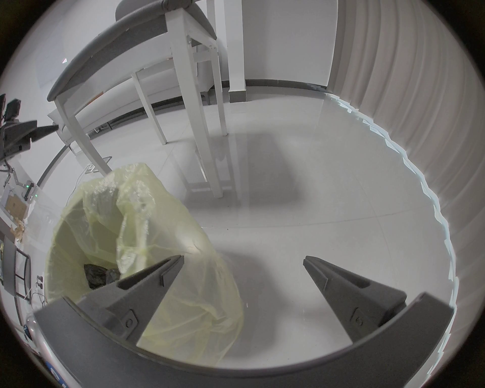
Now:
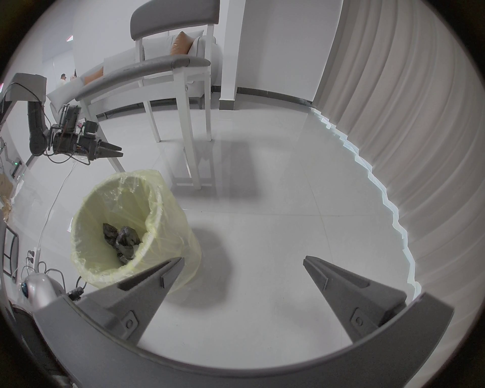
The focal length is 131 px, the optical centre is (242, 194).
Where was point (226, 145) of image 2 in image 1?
[246, 138]
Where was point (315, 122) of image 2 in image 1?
[335, 107]
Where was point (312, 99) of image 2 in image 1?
[326, 83]
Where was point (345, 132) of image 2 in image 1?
[370, 115]
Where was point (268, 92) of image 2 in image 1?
[278, 81]
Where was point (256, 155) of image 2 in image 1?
[285, 146]
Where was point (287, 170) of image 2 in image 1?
[326, 162]
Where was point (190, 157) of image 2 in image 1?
[205, 152]
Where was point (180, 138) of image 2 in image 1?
[190, 136]
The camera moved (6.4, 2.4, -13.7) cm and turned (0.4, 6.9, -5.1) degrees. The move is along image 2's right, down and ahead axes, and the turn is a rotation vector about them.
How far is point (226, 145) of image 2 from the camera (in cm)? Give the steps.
Same point in image 1: (246, 138)
Lens distortion: small
Corrected for the turn = (246, 138) rotated by (-0.4, -6.9, 5.1) degrees = (235, 139)
Shift in x = 235 - 226 = 9 px, too small to triangulate
Depth by eye ≈ 72.9 cm
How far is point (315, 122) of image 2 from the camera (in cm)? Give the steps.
Same point in image 1: (335, 107)
Lens distortion: too large to triangulate
Depth by eye ≈ 121.9 cm
